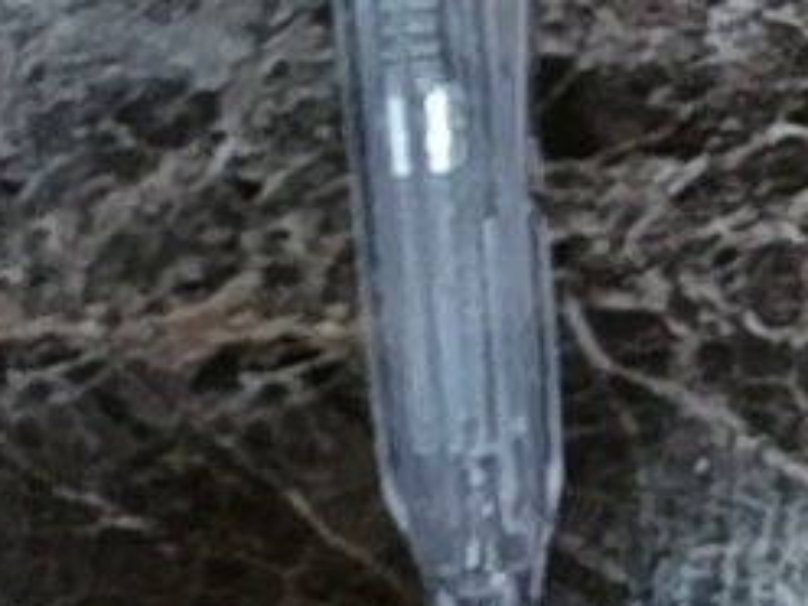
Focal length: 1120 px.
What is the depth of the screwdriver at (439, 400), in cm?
9.0
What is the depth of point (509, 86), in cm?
8.4
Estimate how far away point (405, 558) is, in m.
0.093
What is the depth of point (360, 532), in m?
0.093
